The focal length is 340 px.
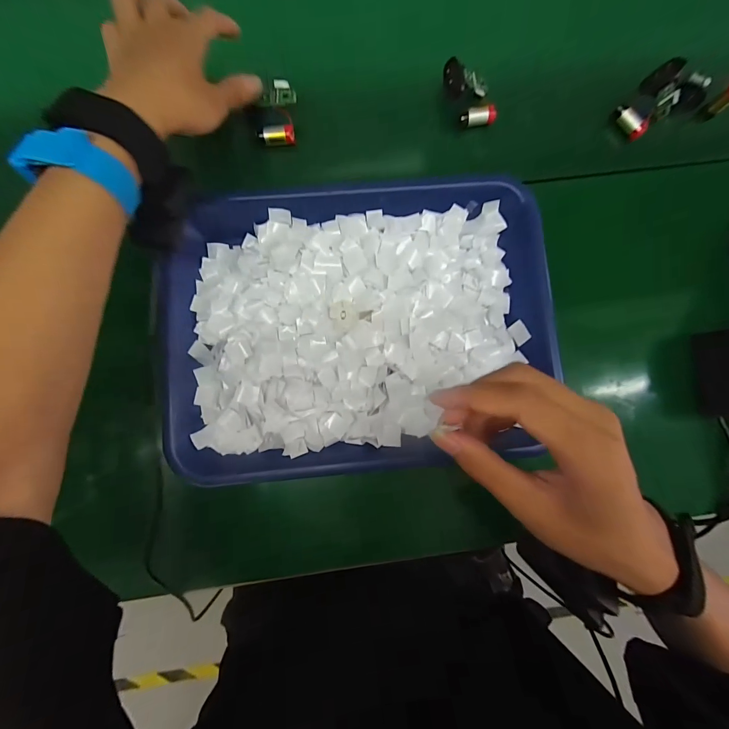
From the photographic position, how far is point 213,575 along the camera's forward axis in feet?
1.418

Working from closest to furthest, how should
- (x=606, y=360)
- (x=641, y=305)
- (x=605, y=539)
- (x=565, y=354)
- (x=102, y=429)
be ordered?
(x=605, y=539)
(x=102, y=429)
(x=641, y=305)
(x=606, y=360)
(x=565, y=354)

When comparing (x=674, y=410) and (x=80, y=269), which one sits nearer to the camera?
(x=80, y=269)

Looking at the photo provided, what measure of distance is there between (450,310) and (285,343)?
0.508 ft

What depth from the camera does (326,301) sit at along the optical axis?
0.306 metres

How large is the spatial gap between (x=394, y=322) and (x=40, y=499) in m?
0.258

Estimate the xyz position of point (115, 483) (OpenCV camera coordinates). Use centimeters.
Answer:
(-29.8, 14.2, 40.2)

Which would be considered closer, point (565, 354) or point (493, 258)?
point (493, 258)

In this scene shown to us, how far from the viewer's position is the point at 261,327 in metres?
0.301

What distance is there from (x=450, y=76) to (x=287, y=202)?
0.205 m

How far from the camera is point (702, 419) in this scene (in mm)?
329

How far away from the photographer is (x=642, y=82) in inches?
12.96

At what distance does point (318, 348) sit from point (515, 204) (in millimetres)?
223

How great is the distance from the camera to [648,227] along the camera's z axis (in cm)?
43.4

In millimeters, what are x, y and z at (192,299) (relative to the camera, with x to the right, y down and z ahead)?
(-154, -58, 301)

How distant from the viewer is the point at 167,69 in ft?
0.758

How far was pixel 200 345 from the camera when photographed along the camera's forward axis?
30.1cm

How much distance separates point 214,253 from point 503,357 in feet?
0.948

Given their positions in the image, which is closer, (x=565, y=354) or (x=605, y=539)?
(x=605, y=539)

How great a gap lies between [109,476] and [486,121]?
0.570 m

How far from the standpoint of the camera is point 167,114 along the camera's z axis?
22.6 cm

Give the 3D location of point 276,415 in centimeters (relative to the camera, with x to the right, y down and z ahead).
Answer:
(-7.5, 4.4, 28.9)

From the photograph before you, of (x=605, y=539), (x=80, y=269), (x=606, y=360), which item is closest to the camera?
(x=605, y=539)
